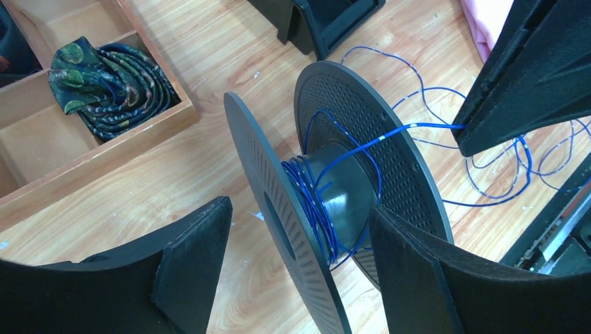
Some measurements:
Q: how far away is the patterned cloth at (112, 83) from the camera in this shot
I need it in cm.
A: 25.5
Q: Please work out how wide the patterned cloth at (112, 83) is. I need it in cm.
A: 8.5
